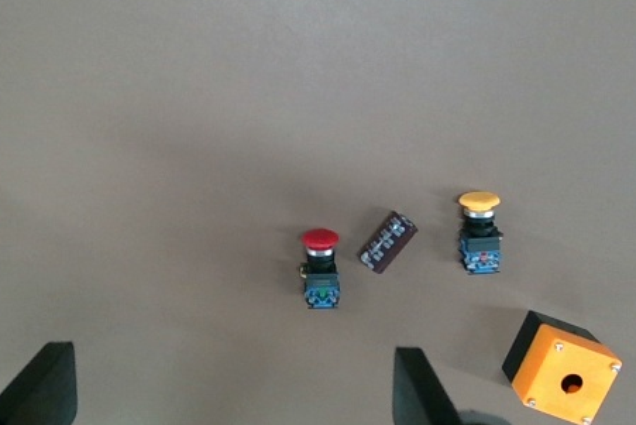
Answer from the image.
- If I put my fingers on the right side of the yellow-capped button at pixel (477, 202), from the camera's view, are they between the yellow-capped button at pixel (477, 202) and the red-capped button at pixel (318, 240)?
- no
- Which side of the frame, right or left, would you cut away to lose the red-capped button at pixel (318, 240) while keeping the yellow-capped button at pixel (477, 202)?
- left
